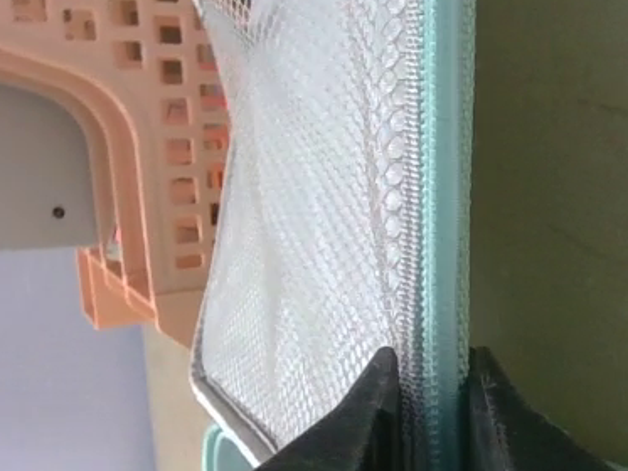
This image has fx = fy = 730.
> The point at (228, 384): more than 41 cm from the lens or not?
No.
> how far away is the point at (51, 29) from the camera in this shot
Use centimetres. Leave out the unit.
36.7
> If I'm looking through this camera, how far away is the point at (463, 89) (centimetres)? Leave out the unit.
11.6
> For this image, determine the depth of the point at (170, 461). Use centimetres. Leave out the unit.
89.0
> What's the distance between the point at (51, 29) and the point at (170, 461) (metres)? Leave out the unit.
0.638
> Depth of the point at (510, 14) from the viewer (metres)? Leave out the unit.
0.245
